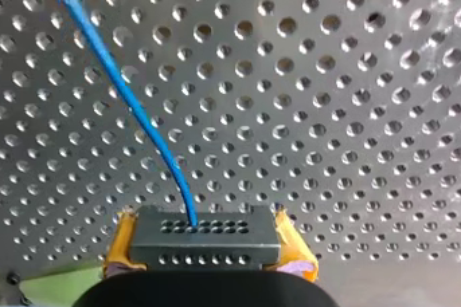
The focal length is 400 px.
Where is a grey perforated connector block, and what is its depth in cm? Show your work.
Position in the image: (231, 243)
Edge pixels: (132, 238), (277, 238)
Apparent size = 277 - 132 = 145 px
True size: about 4.0 cm
Distance from the camera = focal length * true size / apparent size = 400 * 4.0 / 145 = 11.0 cm
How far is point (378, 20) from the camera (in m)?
0.190
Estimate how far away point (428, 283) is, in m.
0.309
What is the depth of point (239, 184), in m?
0.260
